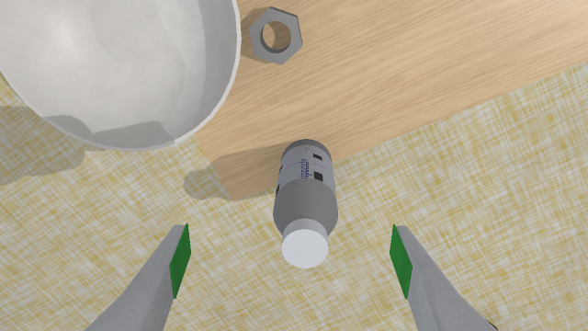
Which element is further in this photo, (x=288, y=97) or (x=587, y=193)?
(x=587, y=193)

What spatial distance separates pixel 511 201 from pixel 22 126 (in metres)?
0.467

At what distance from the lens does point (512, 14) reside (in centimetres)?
33.5

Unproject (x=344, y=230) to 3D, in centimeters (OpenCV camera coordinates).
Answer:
(5.1, 6.5, 42.3)

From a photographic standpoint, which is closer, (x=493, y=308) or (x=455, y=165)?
(x=455, y=165)

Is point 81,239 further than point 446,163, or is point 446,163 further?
point 81,239

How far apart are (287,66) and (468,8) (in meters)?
0.152

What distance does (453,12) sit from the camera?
13.23 inches

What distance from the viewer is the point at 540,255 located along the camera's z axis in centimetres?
42.7

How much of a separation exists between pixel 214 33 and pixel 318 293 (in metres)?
0.288

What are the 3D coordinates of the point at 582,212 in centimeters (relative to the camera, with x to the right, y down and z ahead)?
(28.0, 4.6, 40.6)

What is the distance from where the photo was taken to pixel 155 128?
1.136ft

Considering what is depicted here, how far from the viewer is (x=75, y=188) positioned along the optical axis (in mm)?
414

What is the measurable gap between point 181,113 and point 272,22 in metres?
0.106

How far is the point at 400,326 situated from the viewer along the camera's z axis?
47.2 cm

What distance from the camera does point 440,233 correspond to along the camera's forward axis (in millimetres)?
420

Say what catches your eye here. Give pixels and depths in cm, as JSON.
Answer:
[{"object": "bottle", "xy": [305, 202], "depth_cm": 28.6}, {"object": "nut", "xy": [262, 45], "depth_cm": 33.2}, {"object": "bowl", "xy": [121, 65], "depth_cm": 35.8}]

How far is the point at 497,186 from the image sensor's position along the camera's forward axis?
39.7cm
